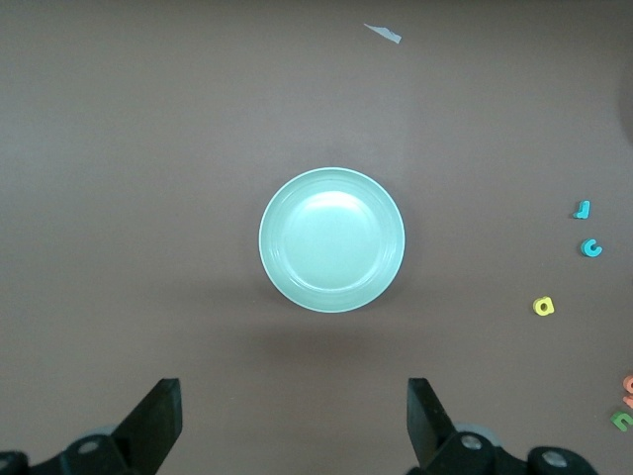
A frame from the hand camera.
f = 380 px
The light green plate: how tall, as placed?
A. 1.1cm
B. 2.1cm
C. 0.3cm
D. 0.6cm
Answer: B
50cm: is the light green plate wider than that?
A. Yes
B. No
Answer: B
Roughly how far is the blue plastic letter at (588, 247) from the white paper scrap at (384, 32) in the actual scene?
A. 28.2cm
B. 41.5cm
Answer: B
